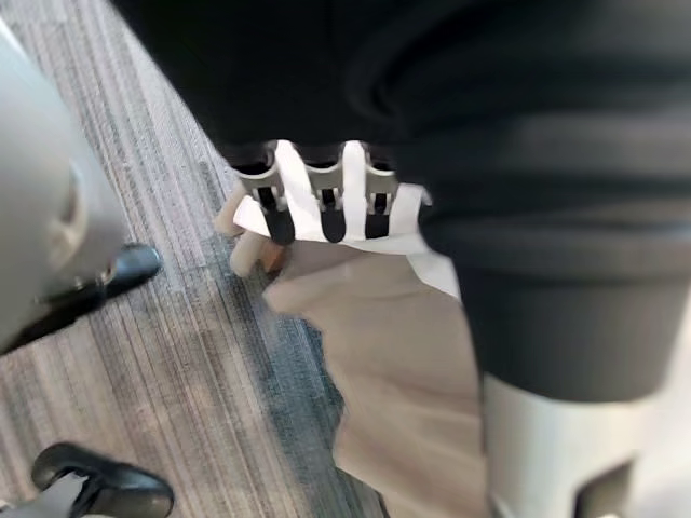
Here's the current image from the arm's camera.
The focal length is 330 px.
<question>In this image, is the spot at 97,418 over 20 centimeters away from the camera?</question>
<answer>yep</answer>
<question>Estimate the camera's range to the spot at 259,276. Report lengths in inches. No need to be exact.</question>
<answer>22</answer>
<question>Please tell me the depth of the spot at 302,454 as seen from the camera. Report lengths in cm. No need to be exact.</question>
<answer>56</answer>
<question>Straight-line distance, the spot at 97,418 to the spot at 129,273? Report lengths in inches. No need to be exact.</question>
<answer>8</answer>
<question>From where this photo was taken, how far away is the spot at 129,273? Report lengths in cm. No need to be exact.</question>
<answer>46</answer>
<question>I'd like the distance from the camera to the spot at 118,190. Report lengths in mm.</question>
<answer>491</answer>
